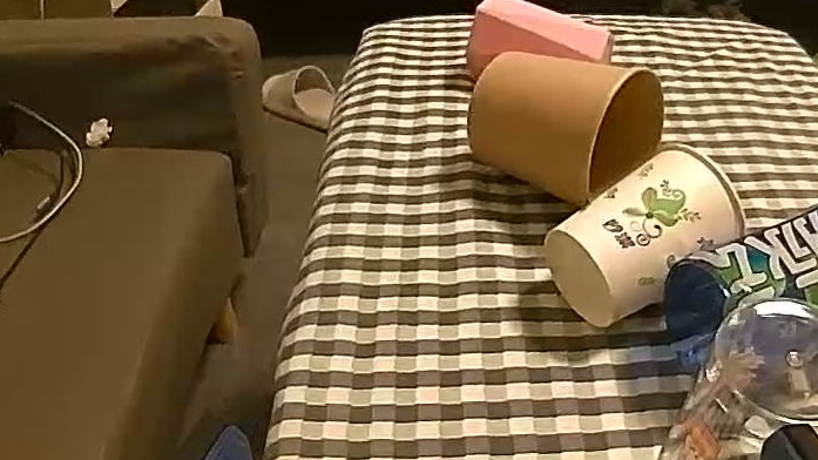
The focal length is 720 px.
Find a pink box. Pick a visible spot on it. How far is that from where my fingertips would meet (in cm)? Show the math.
Where the fingertips would meet: pixel (502, 424), depth ≈ 13.1 cm
Pink box: pixel (540, 28), depth ≈ 49.4 cm
Forward = object depth - fingertip depth = 49.4 - 13.1 = 36.3 cm
Right of the fingertips ≈ 2.6 cm
Down from the fingertips ≈ -18.1 cm
Distance = √(forward² + right² + down²) = √(36.3² + 2.6² + (-18.1)²) = 40.6 cm
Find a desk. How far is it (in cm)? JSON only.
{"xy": [414, 372], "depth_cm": 32.9}
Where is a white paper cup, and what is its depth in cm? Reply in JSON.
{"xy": [643, 237], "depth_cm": 32.4}
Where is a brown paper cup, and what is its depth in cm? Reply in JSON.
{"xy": [563, 126], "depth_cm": 37.3}
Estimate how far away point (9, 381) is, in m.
0.550
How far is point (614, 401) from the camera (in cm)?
31.7
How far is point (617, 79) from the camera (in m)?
0.368
